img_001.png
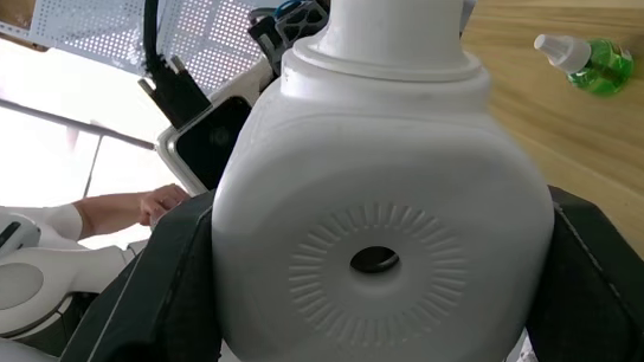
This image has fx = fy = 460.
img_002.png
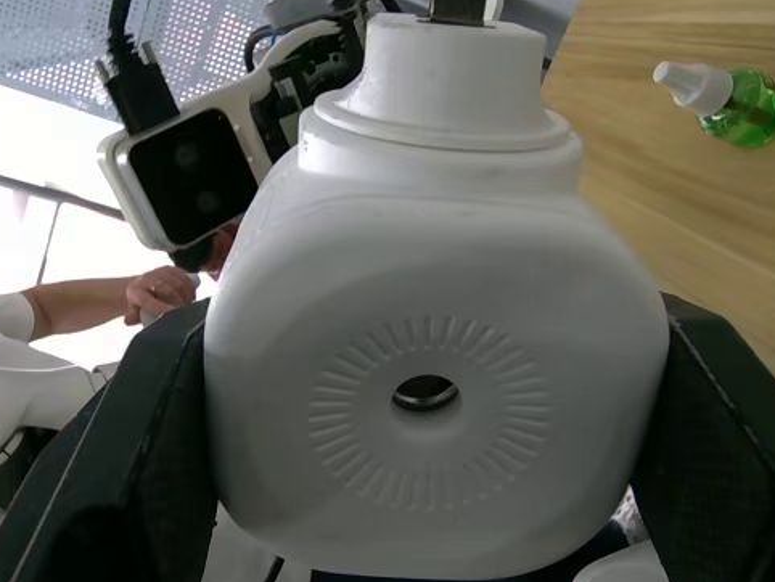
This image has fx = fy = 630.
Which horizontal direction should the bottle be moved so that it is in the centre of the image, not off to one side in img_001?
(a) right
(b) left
(b)
